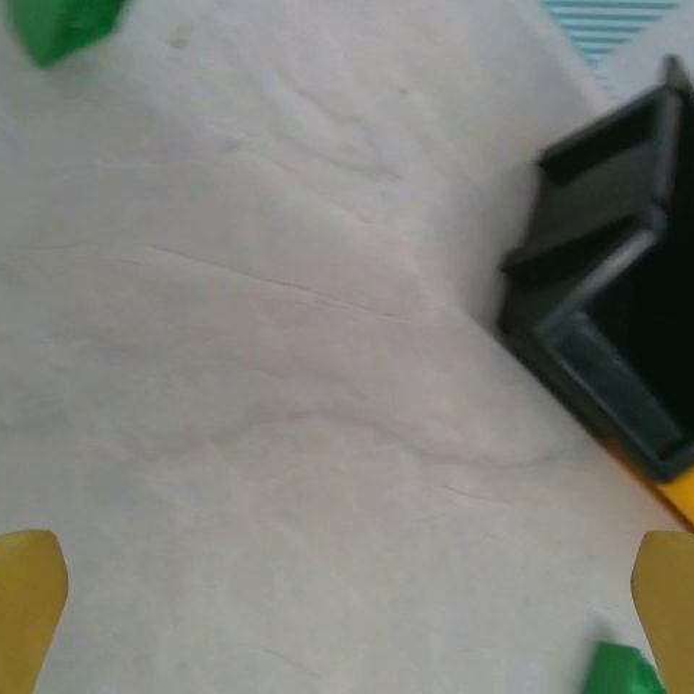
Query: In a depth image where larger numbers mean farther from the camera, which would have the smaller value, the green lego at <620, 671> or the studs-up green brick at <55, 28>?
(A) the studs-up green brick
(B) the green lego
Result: (A)
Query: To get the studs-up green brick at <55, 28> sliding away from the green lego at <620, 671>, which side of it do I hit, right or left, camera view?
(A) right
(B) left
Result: (A)
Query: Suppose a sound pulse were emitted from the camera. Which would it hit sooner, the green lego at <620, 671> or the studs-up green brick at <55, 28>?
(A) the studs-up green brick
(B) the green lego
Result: (A)
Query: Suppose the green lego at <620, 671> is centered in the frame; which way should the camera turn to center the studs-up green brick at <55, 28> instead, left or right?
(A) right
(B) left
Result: (B)
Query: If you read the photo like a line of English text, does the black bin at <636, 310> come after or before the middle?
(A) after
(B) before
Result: (A)
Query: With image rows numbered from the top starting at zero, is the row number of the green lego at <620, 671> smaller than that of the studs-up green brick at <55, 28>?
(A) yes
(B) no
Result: (B)
